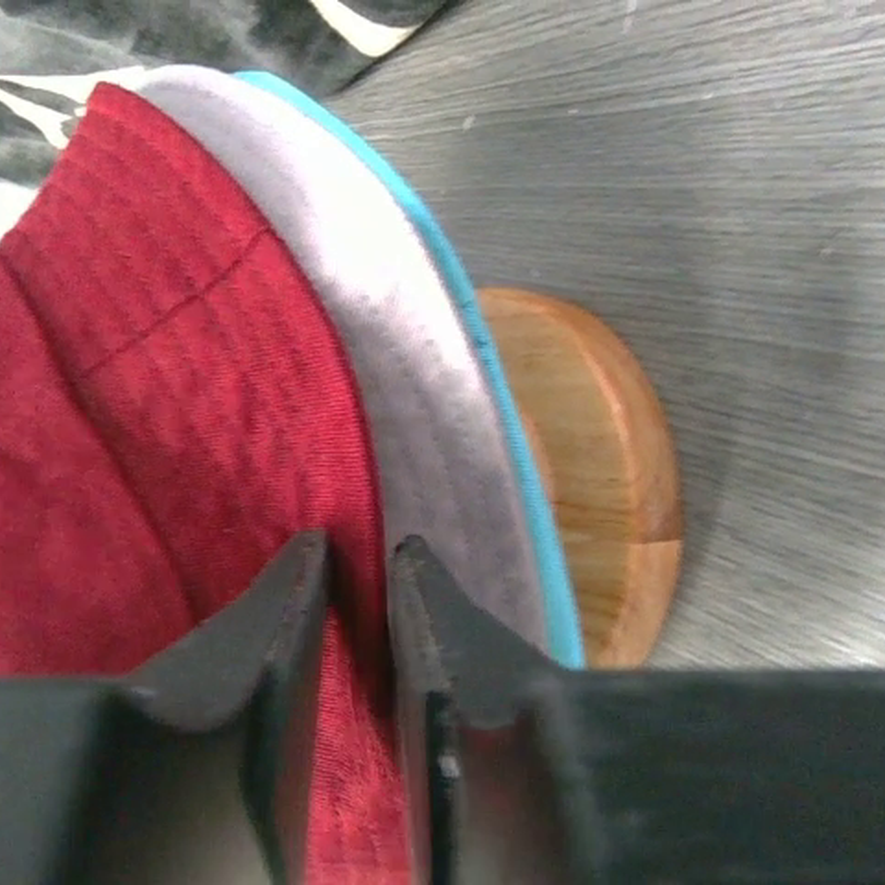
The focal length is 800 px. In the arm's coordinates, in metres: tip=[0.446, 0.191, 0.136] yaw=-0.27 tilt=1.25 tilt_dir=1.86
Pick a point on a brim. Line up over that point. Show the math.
Brim: pixel (246, 388)
Going straight down, the gripper lands at: (745, 533)
Gap right in the picture ≈ -0.002 m
Gap up in the picture ≈ 0.029 m
Picture right, in the arm's axes = (cos(yaw), sin(yaw)) = (cos(-0.27), sin(-0.27)) = (0.964, -0.267)
Picture up, in the arm's axes = (-sin(yaw), cos(yaw)) = (0.267, 0.964)
Move = gap right × picture right + gap up × picture up = -0.002 × (0.964, -0.267) + 0.029 × (0.267, 0.964) = (0.006, 0.028) m
New position = tip + move = (0.446, 0.191) + (0.006, 0.028) = (0.452, 0.219) m
Length of the move = √(0.006² + 0.028²) = 0.029 m
Already lined up (within 0.02 m)? 0.029 ≥ 0.02, so no
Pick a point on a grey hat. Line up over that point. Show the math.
Grey hat: pixel (395, 388)
Going straight down, the gripper lands at: (745, 533)
Gap right in the picture ≈ 0.011 m (measured in the arm's xy plane; from this camera angle, the point appears left of the landing spot)
Gap up in the picture ≈ 0.029 m
Picture right, in the arm's axes = (cos(yaw), sin(yaw)) = (cos(-0.27), sin(-0.27)) = (0.964, -0.267)
Picture up, in the arm's axes = (-sin(yaw), cos(yaw)) = (0.267, 0.964)
Move = gap right × picture right + gap up × picture up = 0.011 × (0.964, -0.267) + 0.029 × (0.267, 0.964) = (0.018, 0.025) m
New position = tip + move = (0.446, 0.191) + (0.018, 0.025) = (0.464, 0.216) m
Length of the move = √(0.018² + 0.025²) = 0.031 m
Already lined up (within 0.02 m)? 0.031 ≥ 0.02, so no
